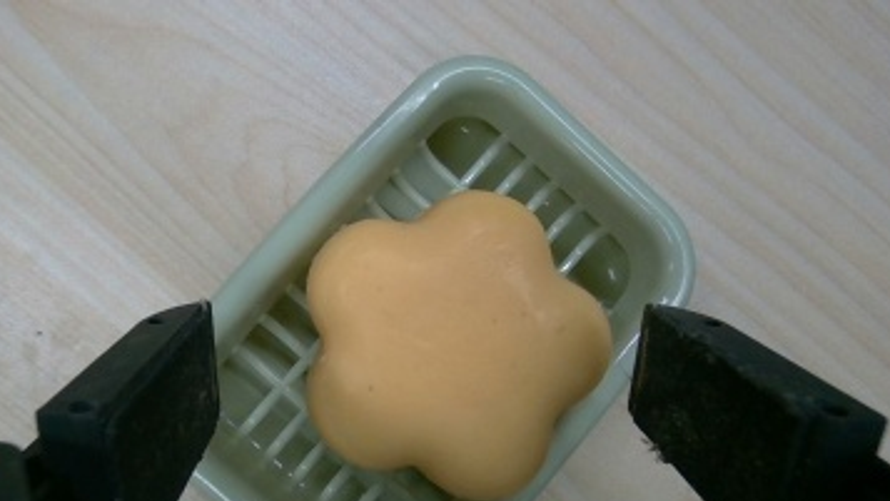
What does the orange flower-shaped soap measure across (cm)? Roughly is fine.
6 cm
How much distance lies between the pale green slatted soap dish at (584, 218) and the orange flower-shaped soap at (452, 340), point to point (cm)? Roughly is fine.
6 cm
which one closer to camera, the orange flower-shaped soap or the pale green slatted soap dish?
the orange flower-shaped soap
